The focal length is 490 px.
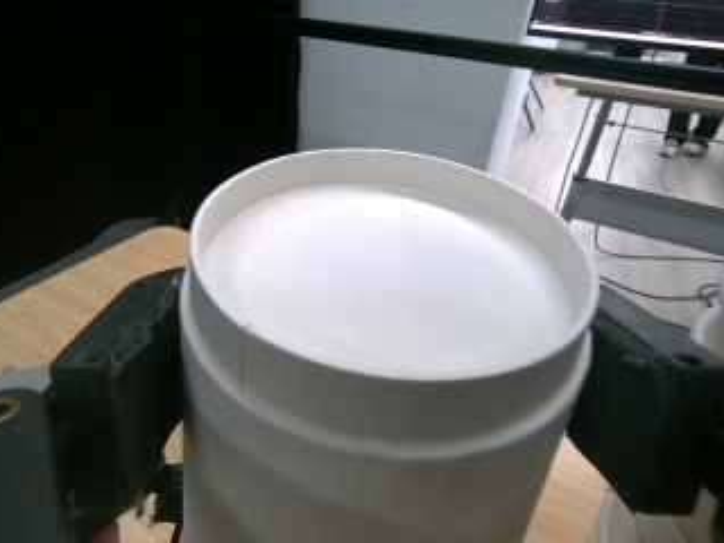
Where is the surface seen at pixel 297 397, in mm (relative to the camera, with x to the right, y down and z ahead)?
(-8, 15, 60)

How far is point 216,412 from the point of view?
0.066 meters

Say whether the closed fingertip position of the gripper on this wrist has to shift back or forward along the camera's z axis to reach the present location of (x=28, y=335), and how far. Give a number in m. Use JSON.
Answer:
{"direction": "forward", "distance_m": 0.270}

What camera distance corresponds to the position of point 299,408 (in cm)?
6.0

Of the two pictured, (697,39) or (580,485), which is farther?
(697,39)

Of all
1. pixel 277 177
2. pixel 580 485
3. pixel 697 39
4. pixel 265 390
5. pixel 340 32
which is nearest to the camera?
pixel 265 390

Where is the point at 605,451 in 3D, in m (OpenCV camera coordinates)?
(0.039, 0.029, 0.083)

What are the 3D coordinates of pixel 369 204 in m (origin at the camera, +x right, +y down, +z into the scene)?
(0.001, -0.013, 0.098)

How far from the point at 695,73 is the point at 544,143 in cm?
240.2

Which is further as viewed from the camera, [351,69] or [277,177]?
[351,69]

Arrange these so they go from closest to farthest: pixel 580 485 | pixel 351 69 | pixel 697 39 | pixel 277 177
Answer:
1. pixel 277 177
2. pixel 580 485
3. pixel 697 39
4. pixel 351 69

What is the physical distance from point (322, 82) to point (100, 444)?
179.3 centimetres

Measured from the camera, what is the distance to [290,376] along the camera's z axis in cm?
5.9

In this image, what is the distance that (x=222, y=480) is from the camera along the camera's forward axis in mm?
71

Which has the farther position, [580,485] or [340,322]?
[580,485]

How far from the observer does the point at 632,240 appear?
2193 millimetres

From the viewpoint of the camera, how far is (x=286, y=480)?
0.064 meters

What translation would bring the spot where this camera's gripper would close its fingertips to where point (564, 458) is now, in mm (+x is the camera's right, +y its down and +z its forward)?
(140, 123, 240)

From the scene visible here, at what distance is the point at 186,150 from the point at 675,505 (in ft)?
4.636

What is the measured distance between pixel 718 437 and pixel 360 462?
0.050 m

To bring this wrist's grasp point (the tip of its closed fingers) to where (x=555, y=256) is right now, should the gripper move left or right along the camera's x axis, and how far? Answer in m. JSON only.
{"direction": "right", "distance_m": 0.035}

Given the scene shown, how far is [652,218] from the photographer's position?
162.7 cm

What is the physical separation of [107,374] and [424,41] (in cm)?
114.3

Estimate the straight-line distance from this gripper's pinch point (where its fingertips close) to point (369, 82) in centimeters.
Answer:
167.3

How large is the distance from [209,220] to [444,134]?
5.419 ft

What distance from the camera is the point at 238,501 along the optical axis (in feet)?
0.229

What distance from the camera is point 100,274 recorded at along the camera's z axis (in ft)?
1.532
